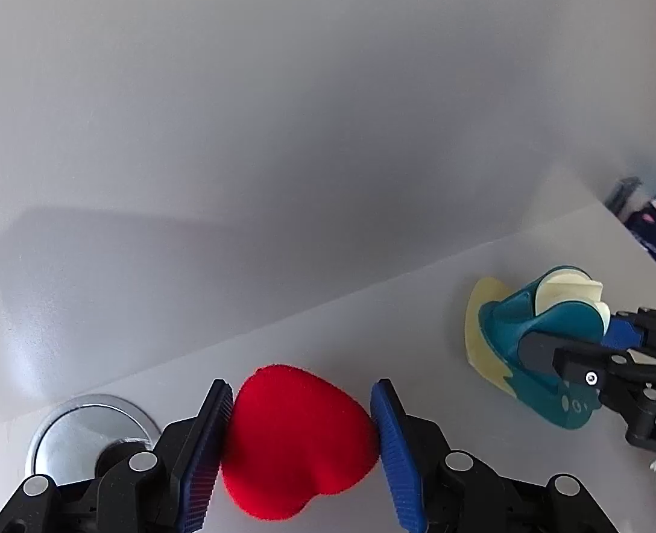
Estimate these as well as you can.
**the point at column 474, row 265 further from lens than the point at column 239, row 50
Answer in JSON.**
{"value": true}

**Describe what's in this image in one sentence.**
A gripper with black and blue fingers holds a soft red object over a white surface, while a second gripper on the right holds a teal and cream item.

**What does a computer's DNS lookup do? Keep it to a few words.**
Turns domain names into IP addresses

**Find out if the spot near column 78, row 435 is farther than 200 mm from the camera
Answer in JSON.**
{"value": false}

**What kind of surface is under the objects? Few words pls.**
Plain white tabletop

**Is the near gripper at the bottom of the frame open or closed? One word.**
Closed

